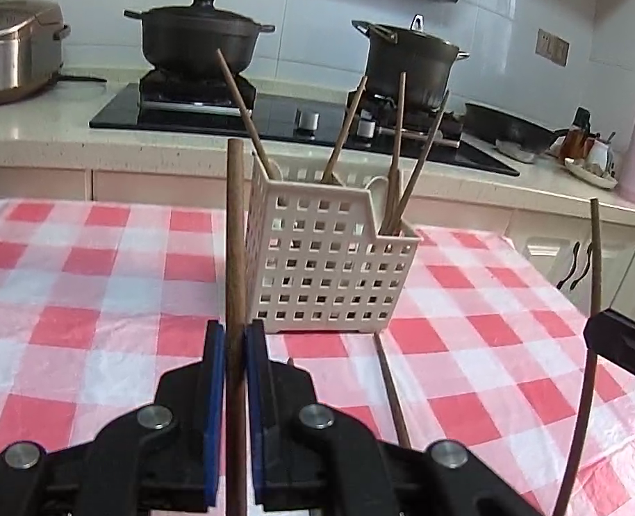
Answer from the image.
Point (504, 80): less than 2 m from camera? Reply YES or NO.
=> YES
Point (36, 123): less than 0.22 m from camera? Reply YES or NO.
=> NO
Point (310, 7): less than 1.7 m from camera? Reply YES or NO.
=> YES
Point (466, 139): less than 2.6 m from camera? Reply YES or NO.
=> YES
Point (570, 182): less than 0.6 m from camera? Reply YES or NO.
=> NO
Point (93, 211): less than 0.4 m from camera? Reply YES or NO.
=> NO
